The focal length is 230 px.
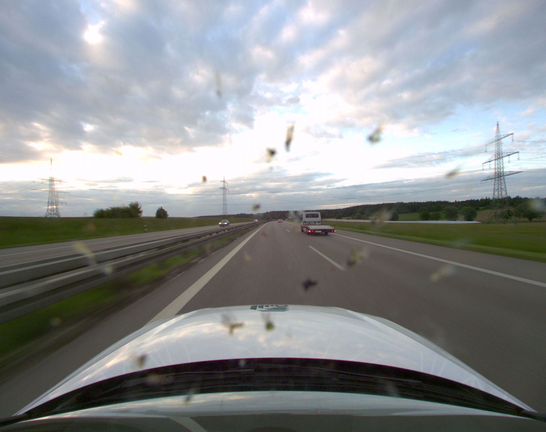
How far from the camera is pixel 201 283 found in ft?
18.0

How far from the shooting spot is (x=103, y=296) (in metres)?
4.47

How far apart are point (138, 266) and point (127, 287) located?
498 millimetres

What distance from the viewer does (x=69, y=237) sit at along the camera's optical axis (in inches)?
895

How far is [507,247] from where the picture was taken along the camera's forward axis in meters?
10.9

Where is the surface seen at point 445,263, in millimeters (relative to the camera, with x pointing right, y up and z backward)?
(5537, -1516, -7627)

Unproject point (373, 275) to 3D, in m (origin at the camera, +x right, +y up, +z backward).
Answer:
(2.61, -1.53, -6.16)

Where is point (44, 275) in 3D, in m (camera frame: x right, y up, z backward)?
(-3.35, -0.86, -3.30)

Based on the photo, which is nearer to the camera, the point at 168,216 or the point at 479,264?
the point at 479,264

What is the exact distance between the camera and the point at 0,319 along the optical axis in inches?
98.4

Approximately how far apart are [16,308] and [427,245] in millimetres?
14887

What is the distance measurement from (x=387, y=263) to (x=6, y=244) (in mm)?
25869

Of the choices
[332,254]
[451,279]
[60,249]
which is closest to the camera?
[451,279]

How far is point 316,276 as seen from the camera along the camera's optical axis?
237 inches

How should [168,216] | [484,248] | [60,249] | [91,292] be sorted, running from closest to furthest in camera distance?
[91,292]
[484,248]
[60,249]
[168,216]

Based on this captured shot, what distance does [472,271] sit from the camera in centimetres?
654

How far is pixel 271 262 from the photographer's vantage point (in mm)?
8199

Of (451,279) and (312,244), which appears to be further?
(312,244)

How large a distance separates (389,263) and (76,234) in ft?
102

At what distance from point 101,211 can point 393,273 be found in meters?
49.7

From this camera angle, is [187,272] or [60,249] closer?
[187,272]

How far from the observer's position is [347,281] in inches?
219

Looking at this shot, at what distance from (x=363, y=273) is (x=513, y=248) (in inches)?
385
